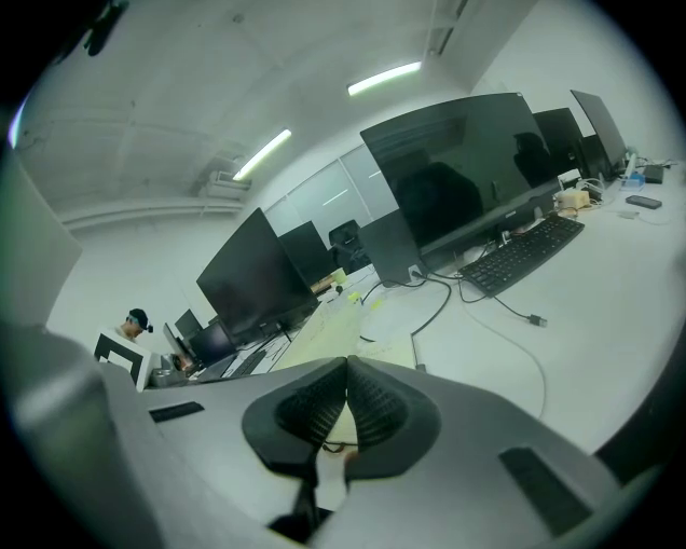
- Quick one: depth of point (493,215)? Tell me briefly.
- Seen from the camera, point (493,215) lies at a depth of 341 millimetres.
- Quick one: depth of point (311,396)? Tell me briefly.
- Seen from the camera, point (311,396) lies at a depth of 69 millimetres.
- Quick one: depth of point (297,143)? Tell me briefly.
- Seen from the camera, point (297,143) lies at a depth of 2710 millimetres.
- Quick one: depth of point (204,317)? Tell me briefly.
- Seen from the camera, point (204,317) lies at a depth of 2124 millimetres.
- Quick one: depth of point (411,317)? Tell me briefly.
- Seen from the camera, point (411,317) lies at a depth of 388 millimetres.
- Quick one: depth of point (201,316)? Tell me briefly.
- Seen from the camera, point (201,316) lies at a depth of 2081 millimetres.
